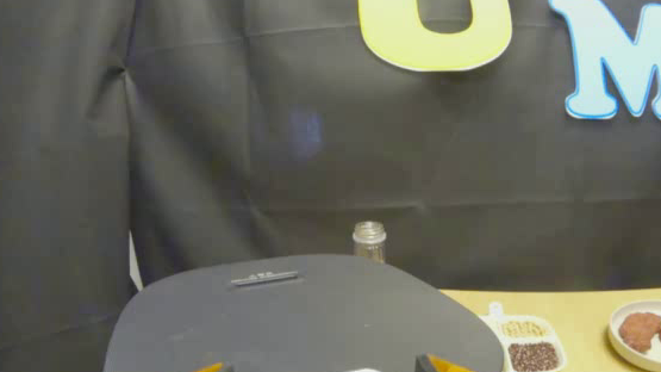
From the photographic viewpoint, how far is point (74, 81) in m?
0.668

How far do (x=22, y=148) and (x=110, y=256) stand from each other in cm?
34.3

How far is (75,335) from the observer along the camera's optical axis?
0.634m

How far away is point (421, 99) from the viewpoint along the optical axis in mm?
675

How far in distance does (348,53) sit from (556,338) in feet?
2.156

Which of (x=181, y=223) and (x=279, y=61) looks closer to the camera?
(x=279, y=61)

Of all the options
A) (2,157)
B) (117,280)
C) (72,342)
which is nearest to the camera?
(2,157)

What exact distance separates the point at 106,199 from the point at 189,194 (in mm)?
200

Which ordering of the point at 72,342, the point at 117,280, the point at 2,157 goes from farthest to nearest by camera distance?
the point at 117,280 > the point at 72,342 > the point at 2,157

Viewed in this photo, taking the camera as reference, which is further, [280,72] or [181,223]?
[181,223]

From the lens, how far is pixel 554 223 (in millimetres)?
654

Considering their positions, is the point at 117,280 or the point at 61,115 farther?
the point at 117,280

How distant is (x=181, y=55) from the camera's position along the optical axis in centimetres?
77.3

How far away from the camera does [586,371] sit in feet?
1.161

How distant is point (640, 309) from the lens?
0.434 m

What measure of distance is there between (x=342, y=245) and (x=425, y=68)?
41.9cm

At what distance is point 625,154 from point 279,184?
718 mm

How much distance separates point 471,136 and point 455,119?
0.046 meters

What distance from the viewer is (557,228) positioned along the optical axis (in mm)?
653

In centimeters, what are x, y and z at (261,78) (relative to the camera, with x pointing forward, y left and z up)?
(73.9, 14.0, 25.0)

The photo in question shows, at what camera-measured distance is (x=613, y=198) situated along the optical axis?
2.005 feet

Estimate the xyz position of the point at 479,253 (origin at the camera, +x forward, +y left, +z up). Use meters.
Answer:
(0.700, -0.294, -0.150)

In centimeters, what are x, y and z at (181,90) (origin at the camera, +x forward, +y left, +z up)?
(77.8, 33.1, 24.4)
